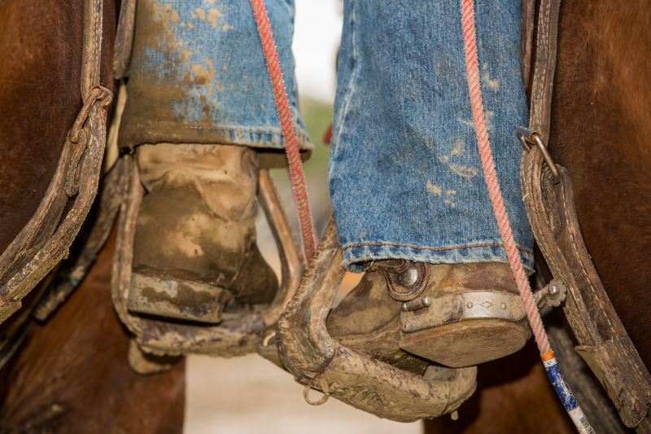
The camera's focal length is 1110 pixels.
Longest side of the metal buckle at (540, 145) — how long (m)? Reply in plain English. The span of the metal buckle at (540, 145) along its longest direction is 0.053 meters.
